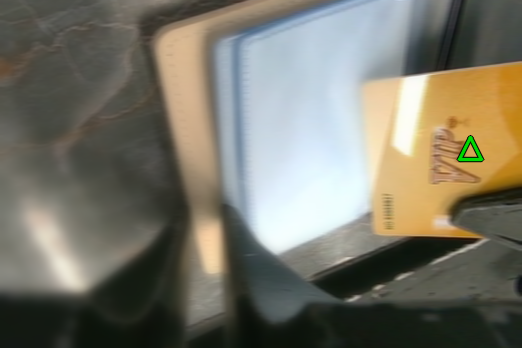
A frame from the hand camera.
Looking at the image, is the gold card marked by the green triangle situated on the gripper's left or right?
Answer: right
